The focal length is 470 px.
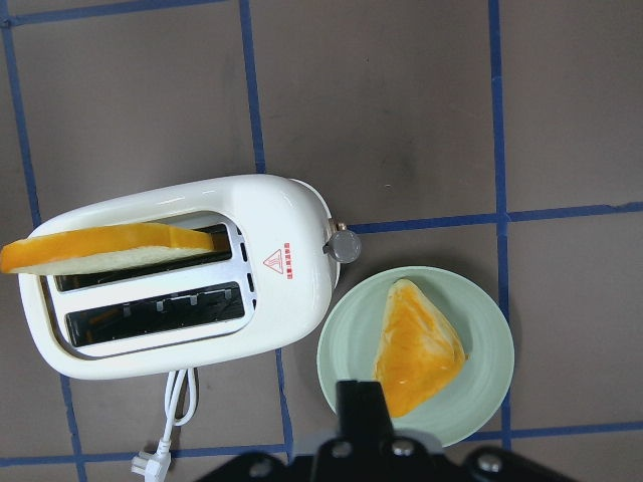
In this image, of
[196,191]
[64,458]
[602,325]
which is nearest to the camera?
[196,191]

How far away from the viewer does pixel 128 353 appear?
13.27 inches

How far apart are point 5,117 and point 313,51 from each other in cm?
32.5

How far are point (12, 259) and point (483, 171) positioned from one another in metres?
0.402

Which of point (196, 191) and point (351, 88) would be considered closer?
point (196, 191)

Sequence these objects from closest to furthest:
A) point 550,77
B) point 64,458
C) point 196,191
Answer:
point 196,191 < point 550,77 < point 64,458

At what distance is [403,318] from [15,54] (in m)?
0.470

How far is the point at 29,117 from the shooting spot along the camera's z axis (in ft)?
1.570

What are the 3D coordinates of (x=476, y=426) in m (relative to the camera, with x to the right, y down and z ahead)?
(0.157, 0.190, 0.480)

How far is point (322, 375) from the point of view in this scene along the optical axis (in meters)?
0.480

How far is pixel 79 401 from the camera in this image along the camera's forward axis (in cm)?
52.6

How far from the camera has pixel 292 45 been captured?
457 mm

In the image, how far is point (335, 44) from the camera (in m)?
0.455

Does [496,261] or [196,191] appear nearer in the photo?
[196,191]

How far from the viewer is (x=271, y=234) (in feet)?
1.048

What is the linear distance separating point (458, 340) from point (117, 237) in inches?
13.51

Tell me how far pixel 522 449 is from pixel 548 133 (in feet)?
1.110

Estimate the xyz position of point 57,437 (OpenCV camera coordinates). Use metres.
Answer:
(-0.306, 0.226, 0.534)

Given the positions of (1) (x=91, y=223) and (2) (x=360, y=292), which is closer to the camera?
(1) (x=91, y=223)

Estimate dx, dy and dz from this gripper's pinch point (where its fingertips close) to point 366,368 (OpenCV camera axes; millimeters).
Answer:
(34, 79, 341)

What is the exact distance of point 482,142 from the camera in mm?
464

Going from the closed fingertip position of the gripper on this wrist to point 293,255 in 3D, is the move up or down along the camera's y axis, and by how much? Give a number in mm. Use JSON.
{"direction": "up", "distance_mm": 48}

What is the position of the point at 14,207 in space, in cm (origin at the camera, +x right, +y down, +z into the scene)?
(-32.8, -3.6, 49.4)

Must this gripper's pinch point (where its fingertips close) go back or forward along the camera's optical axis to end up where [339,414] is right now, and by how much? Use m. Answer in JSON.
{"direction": "back", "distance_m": 0.025}

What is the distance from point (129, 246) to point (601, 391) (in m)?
0.494

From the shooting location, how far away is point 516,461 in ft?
0.351

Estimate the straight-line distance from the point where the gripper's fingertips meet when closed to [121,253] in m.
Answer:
0.171
